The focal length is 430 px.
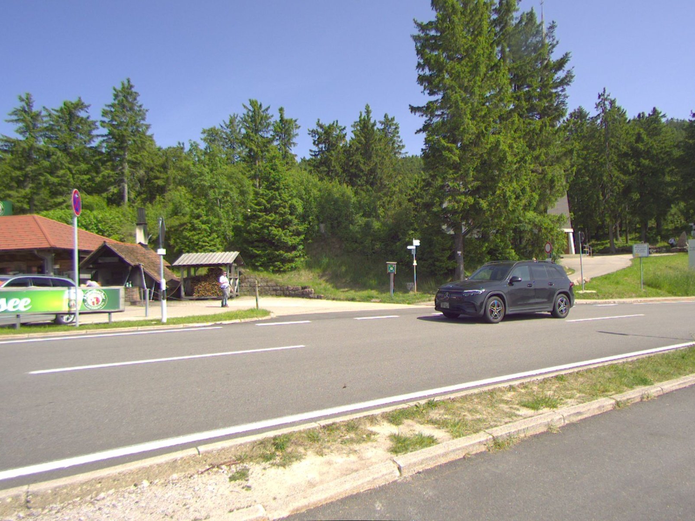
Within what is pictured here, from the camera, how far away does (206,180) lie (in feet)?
100

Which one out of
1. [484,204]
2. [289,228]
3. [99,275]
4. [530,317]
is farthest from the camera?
[289,228]

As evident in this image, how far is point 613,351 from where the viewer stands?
7058mm

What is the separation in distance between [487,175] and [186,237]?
20.6 meters

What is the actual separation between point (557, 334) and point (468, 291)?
3.16 m

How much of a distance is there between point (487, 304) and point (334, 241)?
67.1 ft

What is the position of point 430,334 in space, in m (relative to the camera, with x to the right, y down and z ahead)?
(1.69, 1.46, 8.70)

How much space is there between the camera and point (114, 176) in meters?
58.6

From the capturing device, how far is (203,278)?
26778 millimetres

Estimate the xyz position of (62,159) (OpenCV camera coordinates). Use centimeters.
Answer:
(-3672, -1251, 5609)

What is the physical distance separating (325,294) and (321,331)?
672 inches

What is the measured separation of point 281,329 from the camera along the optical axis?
9.37 meters

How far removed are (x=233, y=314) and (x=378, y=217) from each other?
80.9 ft

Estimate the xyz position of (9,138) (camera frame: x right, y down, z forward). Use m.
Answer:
(-42.87, -14.92, 55.30)

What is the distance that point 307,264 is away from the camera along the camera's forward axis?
29.8m

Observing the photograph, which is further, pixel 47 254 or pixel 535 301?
pixel 47 254

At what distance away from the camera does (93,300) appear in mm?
10426

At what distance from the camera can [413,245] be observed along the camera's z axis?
2727 centimetres

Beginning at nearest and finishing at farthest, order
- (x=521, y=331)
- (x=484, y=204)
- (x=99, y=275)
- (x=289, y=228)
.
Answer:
(x=521, y=331) < (x=484, y=204) < (x=99, y=275) < (x=289, y=228)

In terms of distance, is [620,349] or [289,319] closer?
[620,349]

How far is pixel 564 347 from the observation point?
24.2 ft

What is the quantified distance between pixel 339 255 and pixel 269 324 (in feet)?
65.5

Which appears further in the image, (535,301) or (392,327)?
(535,301)
